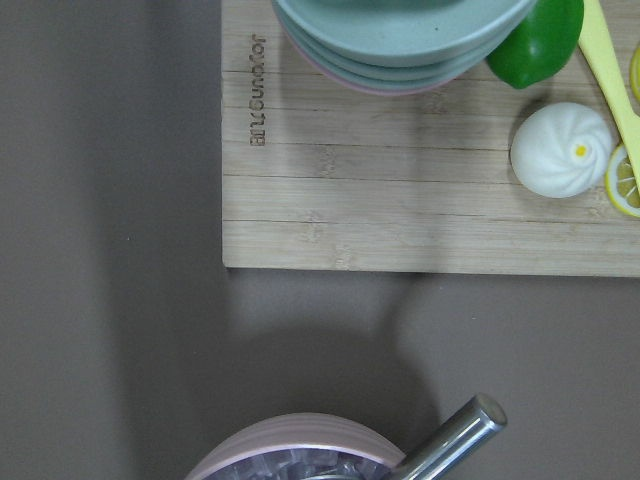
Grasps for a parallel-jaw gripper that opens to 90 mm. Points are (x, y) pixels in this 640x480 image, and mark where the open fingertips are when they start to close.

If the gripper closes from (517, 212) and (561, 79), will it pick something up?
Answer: Yes

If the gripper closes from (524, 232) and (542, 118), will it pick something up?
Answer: No

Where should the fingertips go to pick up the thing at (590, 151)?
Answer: [[550, 212], [553, 87]]

